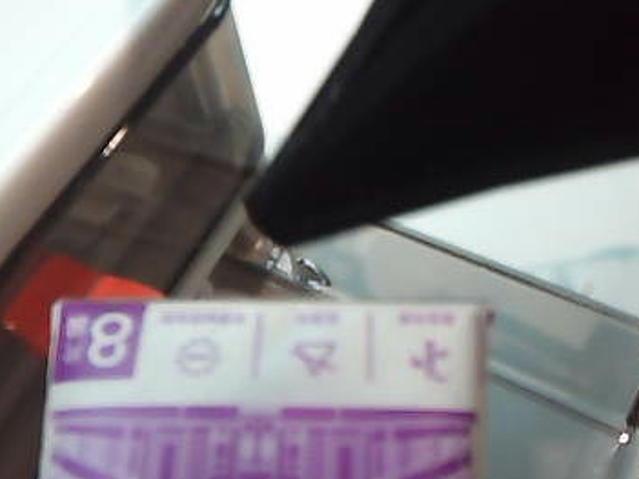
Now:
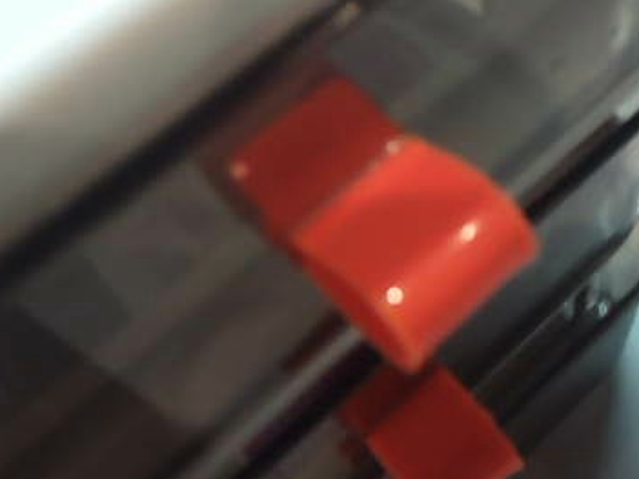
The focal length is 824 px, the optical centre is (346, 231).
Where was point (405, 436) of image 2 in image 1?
hidden
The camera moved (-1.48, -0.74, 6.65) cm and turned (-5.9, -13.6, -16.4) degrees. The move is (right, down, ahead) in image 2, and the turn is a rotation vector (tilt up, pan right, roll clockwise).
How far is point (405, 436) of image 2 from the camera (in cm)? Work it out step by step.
Same point in image 1: hidden, so can't triangulate
Depth ≈ 11.2 cm
